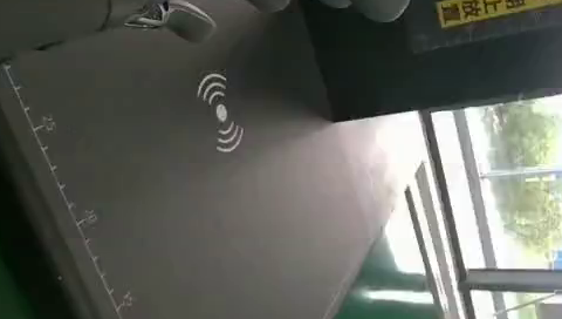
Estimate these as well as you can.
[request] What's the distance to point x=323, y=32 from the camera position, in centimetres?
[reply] Its depth is about 43.9cm.
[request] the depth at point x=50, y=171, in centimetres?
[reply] Roughly 22.8cm from the viewpoint.
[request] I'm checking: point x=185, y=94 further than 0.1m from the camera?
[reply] Yes.
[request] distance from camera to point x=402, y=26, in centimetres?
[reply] I'd say 40.2cm.
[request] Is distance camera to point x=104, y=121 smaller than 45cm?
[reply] Yes.
